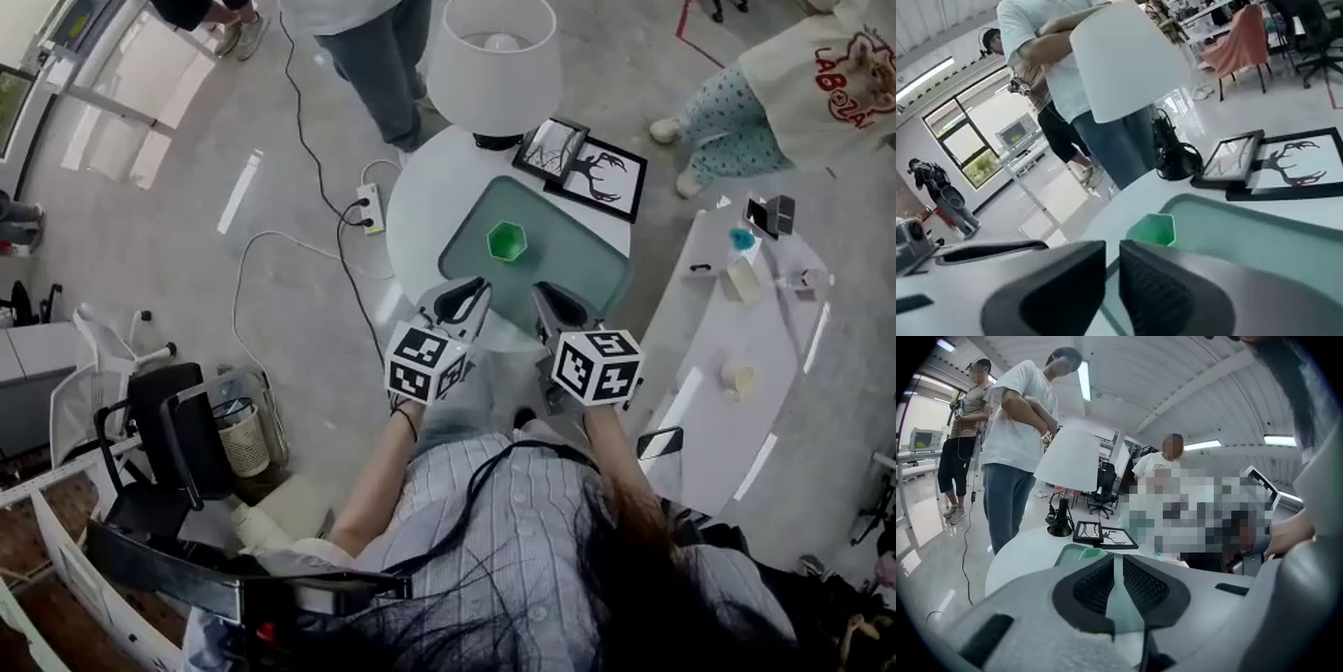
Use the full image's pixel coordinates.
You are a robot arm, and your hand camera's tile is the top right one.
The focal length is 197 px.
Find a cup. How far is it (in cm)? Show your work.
Location: (1152, 230)
Endpoints: (1129, 229), (1175, 229)
Span in the image = 1175 - 1129 = 46 px
Actual span ≈ 5.7 cm
Distance from the camera = focal length · actual span / span in the image = 197 · 5.7 / 46 = 24.4 cm
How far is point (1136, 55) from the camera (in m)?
0.293
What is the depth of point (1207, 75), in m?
2.961
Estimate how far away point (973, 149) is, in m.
3.906
